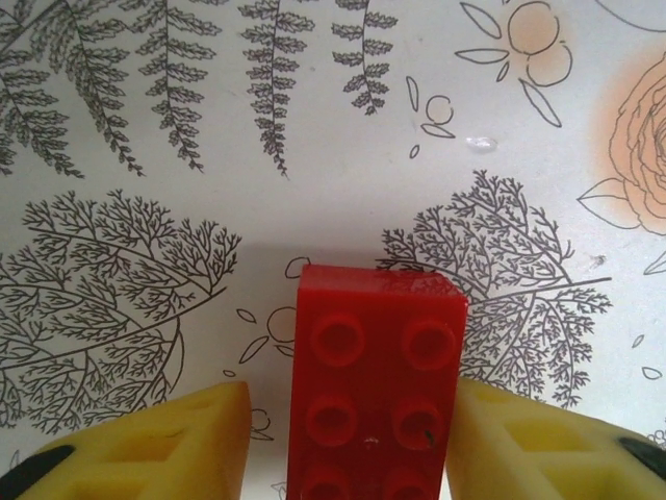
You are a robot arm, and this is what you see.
- Please tell me the depth of the surface at [100, 409] as seen from the camera. I need it in centimeters.
- 9.6 cm.
- how much deeper in the frame is the surface at [615, 406] than the surface at [298, 369]
I need it in centimeters.
- 2.5 cm.
- Which object has the greater depth, the surface at [537, 395] or the surface at [333, 330]?
- The surface at [537, 395].
- In this picture, how far from the camera is the surface at [2, 192]? I need it in centimeters.
- 8.6 cm.
- How long would a straight line from the surface at [537, 395] to the surface at [298, 369] be? I need it in centimeters.
- 6.3 cm.
- How far does the camera sit from the surface at [326, 191]? I need it in centimeters.
- 8.7 cm.
- Measure the straight-line distance from the surface at [615, 406] to the surface at [333, 330]. I need it in centimeters.
- 7.9 cm.
